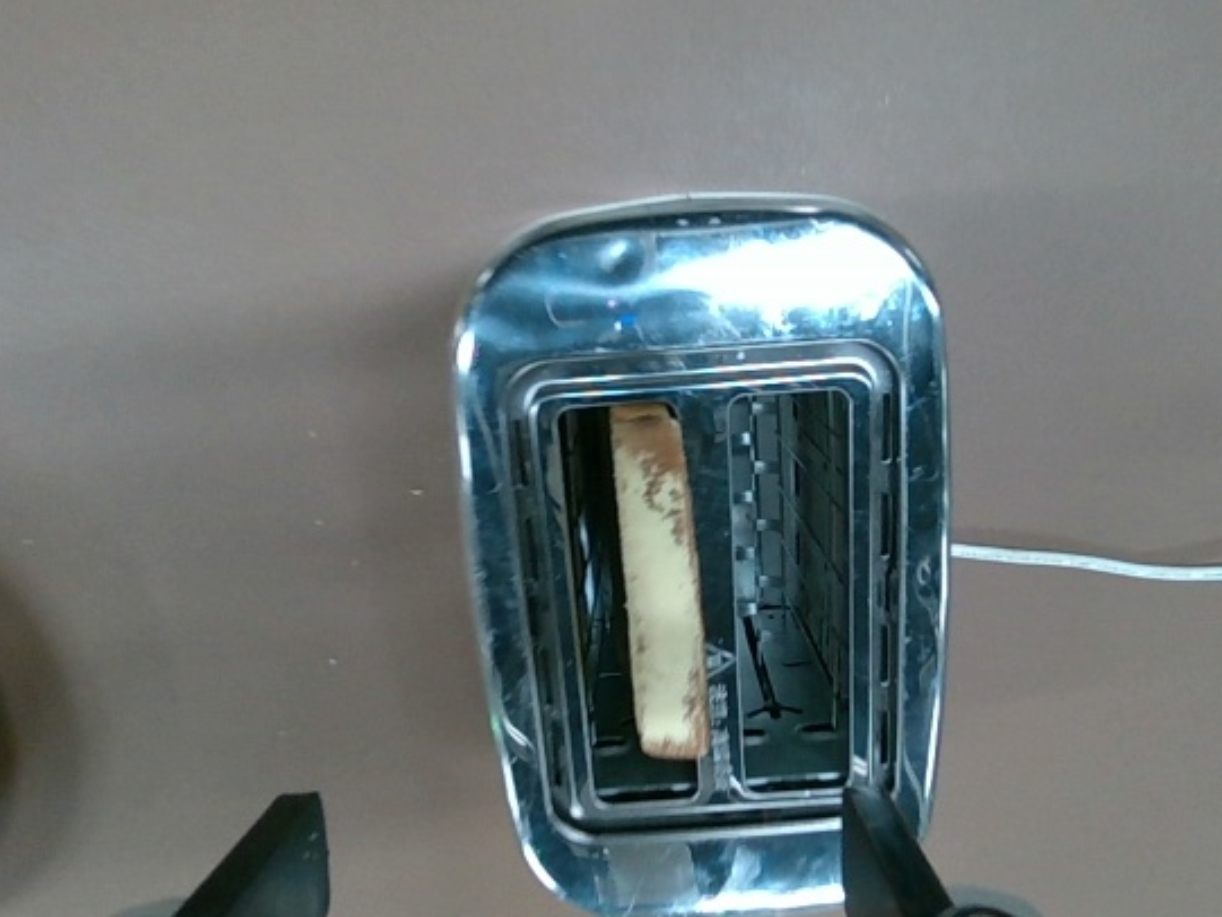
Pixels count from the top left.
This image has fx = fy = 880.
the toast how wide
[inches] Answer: 0.9 inches
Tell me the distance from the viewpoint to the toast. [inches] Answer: 11.0 inches
